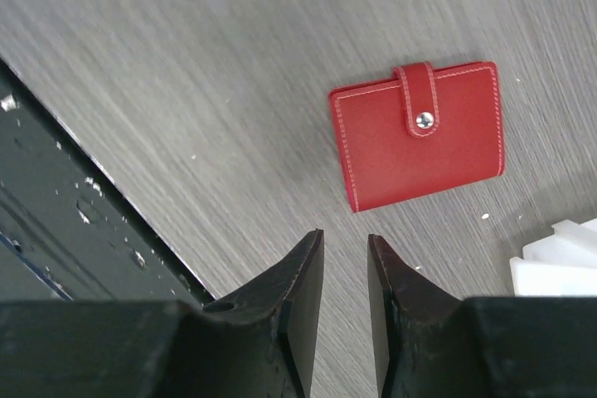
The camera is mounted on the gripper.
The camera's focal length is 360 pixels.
Is the red strap on the left or right of the gripper as seen in the photo?

right

I'd like the distance from the camera to the red strap. Answer in metres. A rough figure will do.

0.21 m

How much lateral travel brings the tool tip in line with the red card holder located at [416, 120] in metres? A rough figure will do.

0.04 m right

how far do I still have to push forward to be even with the red card holder
Answer in metres. A rough figure will do.

0.09 m

